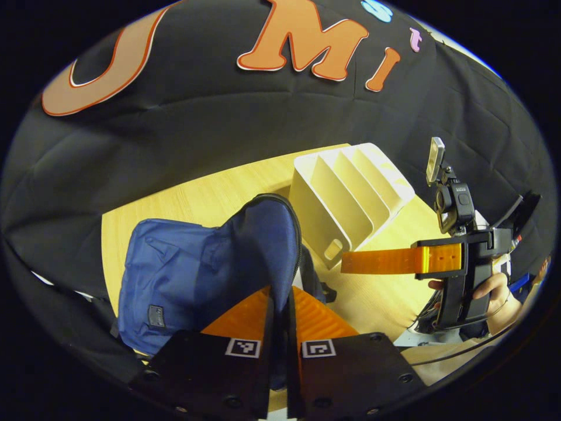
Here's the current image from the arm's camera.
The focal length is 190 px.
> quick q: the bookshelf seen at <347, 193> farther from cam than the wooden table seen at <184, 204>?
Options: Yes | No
No
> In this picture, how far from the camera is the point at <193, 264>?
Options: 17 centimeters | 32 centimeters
32 centimeters
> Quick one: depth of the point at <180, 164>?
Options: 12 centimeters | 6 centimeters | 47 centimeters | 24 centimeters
47 centimeters
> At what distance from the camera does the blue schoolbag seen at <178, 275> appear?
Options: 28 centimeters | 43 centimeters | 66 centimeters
28 centimeters
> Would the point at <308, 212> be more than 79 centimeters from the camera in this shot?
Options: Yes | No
No
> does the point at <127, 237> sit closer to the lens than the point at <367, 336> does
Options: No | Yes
No
